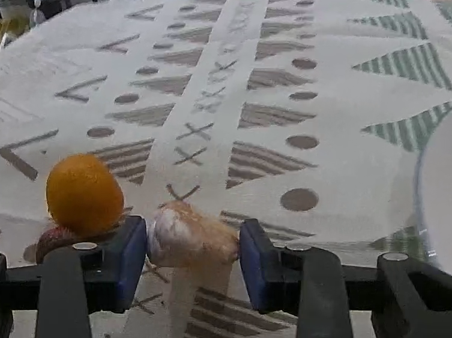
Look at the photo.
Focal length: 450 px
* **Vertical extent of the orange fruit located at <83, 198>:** 0.03 metres
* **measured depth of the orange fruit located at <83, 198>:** 0.20 metres
